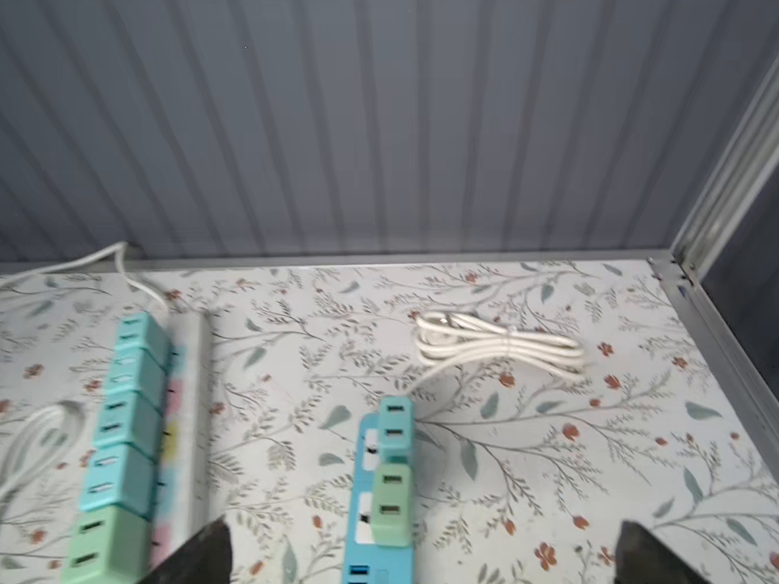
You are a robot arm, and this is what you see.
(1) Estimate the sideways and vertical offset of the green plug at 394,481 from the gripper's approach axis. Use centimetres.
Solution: 1.9cm left / 12.0cm down
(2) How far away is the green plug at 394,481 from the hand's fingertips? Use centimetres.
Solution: ~17.5cm
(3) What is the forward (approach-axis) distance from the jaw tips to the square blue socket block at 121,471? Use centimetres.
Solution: ~13.5cm
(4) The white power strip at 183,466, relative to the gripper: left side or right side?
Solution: Left
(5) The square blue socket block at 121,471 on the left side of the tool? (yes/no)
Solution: Yes
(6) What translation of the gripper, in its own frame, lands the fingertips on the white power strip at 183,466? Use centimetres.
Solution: 19.2cm left / 15.0cm down / 17.0cm forward
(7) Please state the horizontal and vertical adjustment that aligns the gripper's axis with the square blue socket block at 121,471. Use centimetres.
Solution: 20.6cm left / 11.8cm down
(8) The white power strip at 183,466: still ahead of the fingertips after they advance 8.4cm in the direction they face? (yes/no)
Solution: Yes
